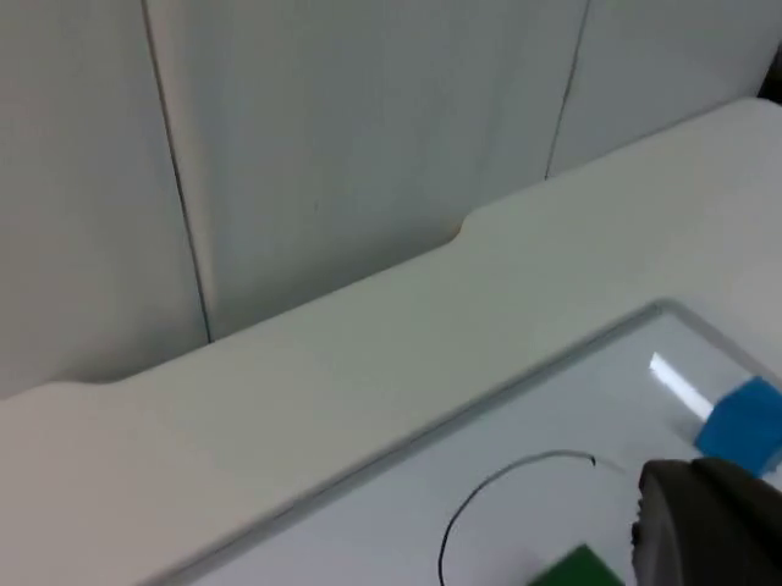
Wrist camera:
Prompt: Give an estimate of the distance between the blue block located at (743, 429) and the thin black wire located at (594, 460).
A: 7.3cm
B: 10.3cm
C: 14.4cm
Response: B: 10.3cm

